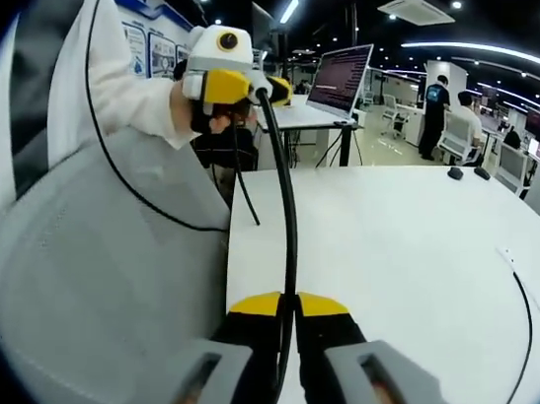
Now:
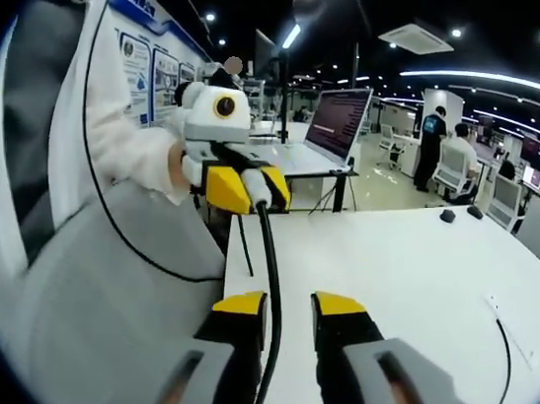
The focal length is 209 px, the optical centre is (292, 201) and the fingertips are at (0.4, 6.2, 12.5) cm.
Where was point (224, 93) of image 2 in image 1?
[227, 30]
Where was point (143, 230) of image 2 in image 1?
[143, 173]
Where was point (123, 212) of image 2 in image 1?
[123, 155]
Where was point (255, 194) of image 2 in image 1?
[255, 82]
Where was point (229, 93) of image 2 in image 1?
[232, 30]
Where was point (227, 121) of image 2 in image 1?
[230, 54]
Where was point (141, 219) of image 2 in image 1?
[141, 162]
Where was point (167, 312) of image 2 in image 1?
[166, 261]
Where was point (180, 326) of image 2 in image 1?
[181, 277]
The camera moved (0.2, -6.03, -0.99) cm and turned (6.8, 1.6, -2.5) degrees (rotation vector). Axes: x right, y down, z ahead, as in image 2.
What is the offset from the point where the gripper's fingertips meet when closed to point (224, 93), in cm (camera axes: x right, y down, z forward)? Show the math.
In image 1: (227, 30)
Lens distortion: too large to triangulate
Estimated depth ≈ 20.4 cm
Right of the camera ≈ -7.7 cm
Down from the camera ≈ -12.3 cm
Offset = (right, down, depth) - fingertips = (-7.7, -12.3, 20.4) - (0.4, 6.2, 12.5) = (-8.1, -18.5, 7.9) cm
If I closed now, would that point be between the fingertips? no
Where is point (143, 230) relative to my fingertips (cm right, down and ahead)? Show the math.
In image 1: (143, 173)
Lens distortion: too large to triangulate
Estimated depth ≈ 23.6 cm
Right of the camera ≈ -20.8 cm
Down from the camera ≈ 4.0 cm
Offset = (right, down, depth) - fingertips = (-20.8, 4.0, 23.6) - (0.4, 6.2, 12.5) = (-21.2, -2.2, 11.1) cm
If I closed now, would that point be between the fingertips? no
